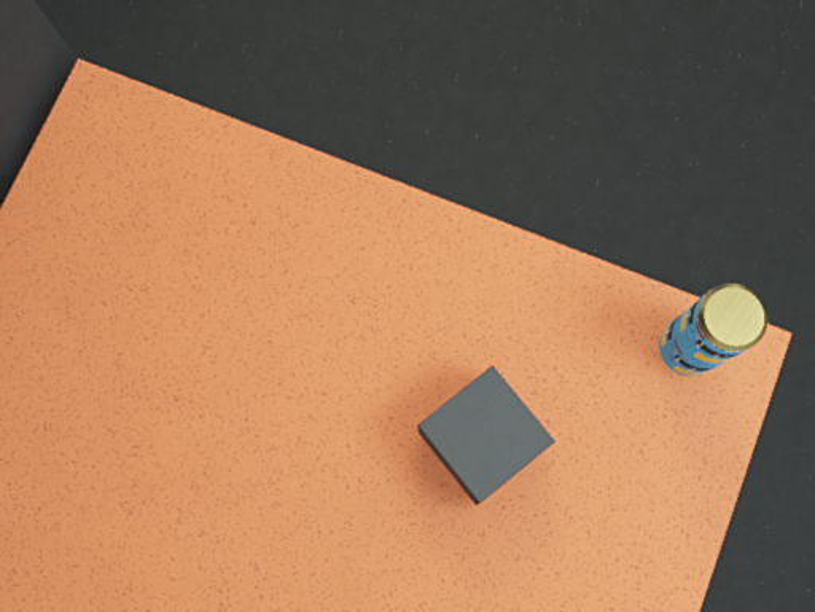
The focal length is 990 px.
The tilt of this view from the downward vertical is 13°.
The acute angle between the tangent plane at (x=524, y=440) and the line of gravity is 90°.
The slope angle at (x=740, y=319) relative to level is 0°.
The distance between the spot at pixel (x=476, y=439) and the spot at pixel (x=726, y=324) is 21.3 centimeters.
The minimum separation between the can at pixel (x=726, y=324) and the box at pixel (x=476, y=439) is 12.9 centimeters.
